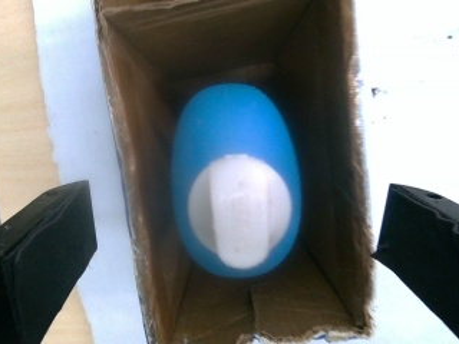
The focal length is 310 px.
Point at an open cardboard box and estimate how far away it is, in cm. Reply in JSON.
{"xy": [136, 172], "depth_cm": 13.8}
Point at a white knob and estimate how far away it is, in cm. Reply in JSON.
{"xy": [241, 211], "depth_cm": 9.0}
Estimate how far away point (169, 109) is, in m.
0.24
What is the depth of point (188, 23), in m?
0.15
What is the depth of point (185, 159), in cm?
11.8
